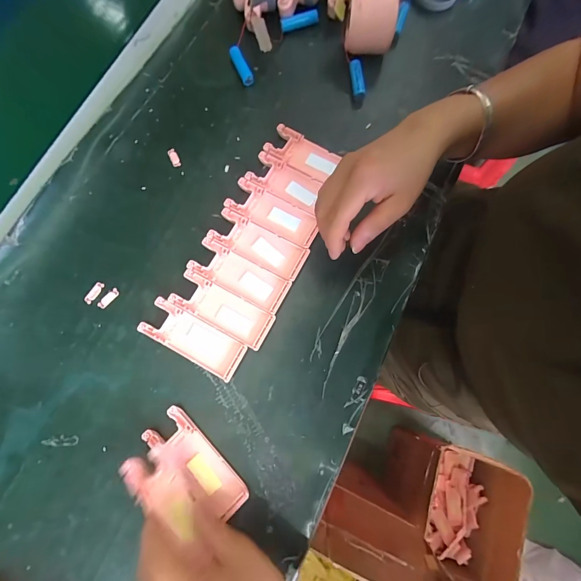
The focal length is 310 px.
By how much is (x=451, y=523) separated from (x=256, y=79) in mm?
1084

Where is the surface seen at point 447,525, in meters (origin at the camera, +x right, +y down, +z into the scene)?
(0.415, 0.623, 0.811)

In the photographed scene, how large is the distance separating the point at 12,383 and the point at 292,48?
49.6cm

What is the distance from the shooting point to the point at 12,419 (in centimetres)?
29.5

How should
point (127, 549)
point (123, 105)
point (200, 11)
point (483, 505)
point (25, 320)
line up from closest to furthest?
point (127, 549)
point (25, 320)
point (123, 105)
point (200, 11)
point (483, 505)

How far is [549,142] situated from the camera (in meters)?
0.312

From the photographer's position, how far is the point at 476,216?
377 millimetres

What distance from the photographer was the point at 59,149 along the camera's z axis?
379mm

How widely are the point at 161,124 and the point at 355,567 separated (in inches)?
25.98

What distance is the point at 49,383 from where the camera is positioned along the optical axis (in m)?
0.303

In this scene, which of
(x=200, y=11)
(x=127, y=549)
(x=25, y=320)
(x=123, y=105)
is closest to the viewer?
(x=127, y=549)

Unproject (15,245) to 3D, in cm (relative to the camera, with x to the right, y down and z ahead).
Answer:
(-28.3, -4.7, 31.6)

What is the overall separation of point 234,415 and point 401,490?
2.036 feet

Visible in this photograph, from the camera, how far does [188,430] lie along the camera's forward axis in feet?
0.932

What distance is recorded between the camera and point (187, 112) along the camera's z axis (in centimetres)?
37.2

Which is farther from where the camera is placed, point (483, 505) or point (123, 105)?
point (483, 505)

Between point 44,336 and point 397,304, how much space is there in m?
0.364

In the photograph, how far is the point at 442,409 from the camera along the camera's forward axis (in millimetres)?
429

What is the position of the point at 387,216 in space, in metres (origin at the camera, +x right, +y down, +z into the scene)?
(0.078, -0.060, 0.246)

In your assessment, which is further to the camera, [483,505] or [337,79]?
[483,505]

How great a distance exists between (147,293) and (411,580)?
56.9 cm

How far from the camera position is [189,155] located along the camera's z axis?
35.8 centimetres
